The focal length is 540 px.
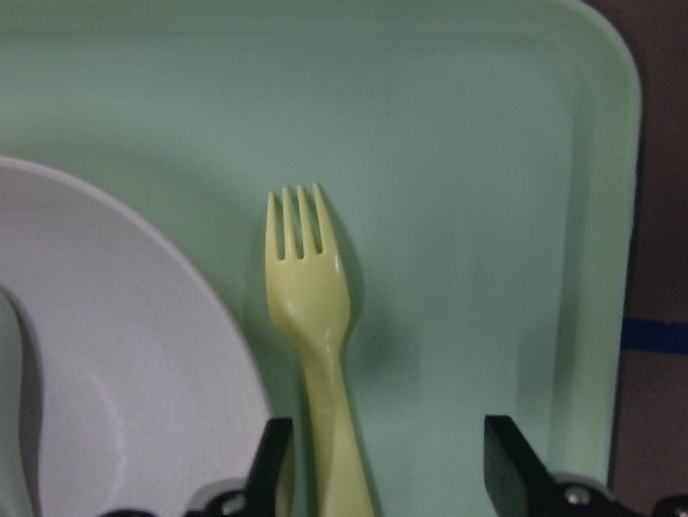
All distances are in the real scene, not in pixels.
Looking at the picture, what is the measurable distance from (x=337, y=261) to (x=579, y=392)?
0.086 m

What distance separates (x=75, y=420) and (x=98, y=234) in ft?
0.217

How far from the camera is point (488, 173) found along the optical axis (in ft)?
0.547

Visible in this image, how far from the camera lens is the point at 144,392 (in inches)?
7.09

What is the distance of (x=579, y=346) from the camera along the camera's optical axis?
166mm

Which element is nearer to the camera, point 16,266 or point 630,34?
point 630,34

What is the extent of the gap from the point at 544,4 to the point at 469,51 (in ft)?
0.081

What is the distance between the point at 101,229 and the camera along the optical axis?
0.167 metres

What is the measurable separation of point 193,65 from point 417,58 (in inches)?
2.88

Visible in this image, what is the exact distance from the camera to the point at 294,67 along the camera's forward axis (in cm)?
17.1

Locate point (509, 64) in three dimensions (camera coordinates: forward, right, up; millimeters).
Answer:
(163, 51, 60)

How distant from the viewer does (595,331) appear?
16.4cm

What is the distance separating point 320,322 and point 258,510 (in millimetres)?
70

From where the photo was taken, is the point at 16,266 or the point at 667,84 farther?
the point at 16,266

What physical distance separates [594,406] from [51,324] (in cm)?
17.9

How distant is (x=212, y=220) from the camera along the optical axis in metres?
0.178

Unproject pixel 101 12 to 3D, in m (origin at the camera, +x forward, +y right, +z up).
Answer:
(0.176, -0.080, 0.082)

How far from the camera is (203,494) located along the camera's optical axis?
0.567 ft

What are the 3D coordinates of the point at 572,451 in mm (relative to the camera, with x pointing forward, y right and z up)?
(169, 72, -61)

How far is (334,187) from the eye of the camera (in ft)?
0.566

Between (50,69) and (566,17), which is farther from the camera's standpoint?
(50,69)
